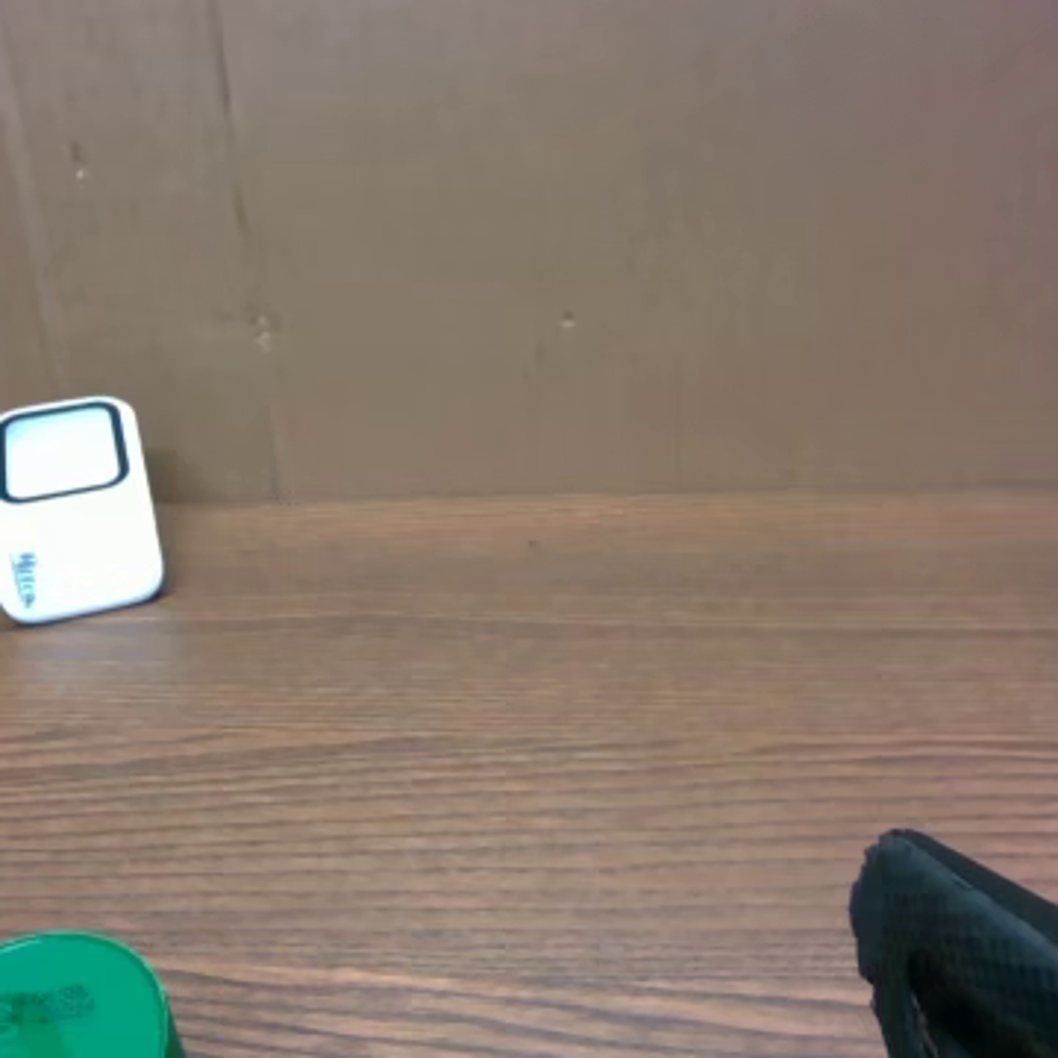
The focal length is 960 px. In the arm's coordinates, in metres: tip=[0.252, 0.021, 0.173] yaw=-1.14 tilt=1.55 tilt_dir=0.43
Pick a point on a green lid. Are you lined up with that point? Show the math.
Green lid: pixel (54, 997)
Spot straight below the gripper: below the picture
Error right in the picture ≈ -0.084 m
Error up in the picture ≈ 0.071 m
Picture right, in the arm's axes = (cos(yaw), sin(yaw)) = (cos(-1.14), sin(-1.14)) = (0.418, -0.909)
Picture up, in the arm's axes = (-sin(yaw), cos(yaw)) = (0.909, 0.418)
Move = error right * picture right + error up * picture up = -0.084 * (0.418, -0.909) + 0.071 * (0.909, 0.418) = (0.029, 0.106) m
Target = tip + move = (0.252, 0.021) + (0.029, 0.106) = (0.281, 0.127) m
Distance to move = sqrt(0.029^2 + 0.106^2) = 0.110 m
Lined up (within 0.02 m)? 0.110 >= 0.02, so no
